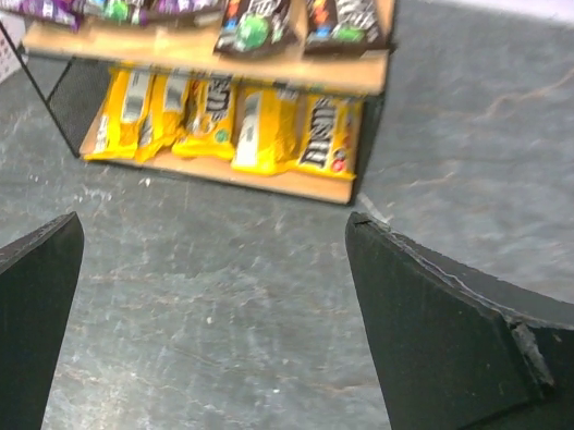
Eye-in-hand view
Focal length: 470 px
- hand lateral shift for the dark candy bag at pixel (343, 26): Right: 8.8 centimetres
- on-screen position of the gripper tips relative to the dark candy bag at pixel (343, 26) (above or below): Below
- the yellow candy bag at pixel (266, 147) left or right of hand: Right
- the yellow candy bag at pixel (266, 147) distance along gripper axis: 22.6 centimetres
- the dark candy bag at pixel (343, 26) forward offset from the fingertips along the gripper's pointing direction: 20.0 centimetres
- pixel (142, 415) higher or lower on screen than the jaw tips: Lower
